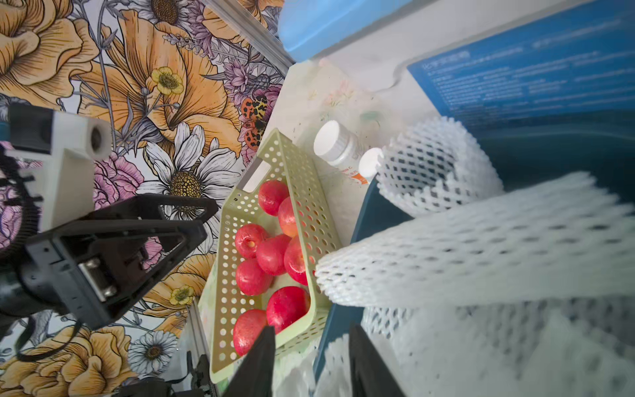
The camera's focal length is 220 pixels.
Input: Determine if the end effector, advanced 0.12 meters along its pointing direction, would still be short of the apple at [274, 191].
1: Yes
2: No
Output: 1: Yes
Input: how far forward must the claw go to be level with the green basket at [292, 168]
1: 0.246 meters
2: 0.173 meters
Output: 1: 0.246 meters
Input: How far apart are the fingertips and the white bottle at [338, 148]?
1: 0.351 meters
2: 0.652 meters
3: 0.189 meters
Output: 3: 0.189 meters
Input: left or right of the jaws: the apple at [274, 191]
1: left
2: right
Output: 1: left
Input: How far must I translate sideways so my jaws align with the green basket?
1: right: 0.031 meters
2: left: 0.031 meters
Output: 2: left: 0.031 meters
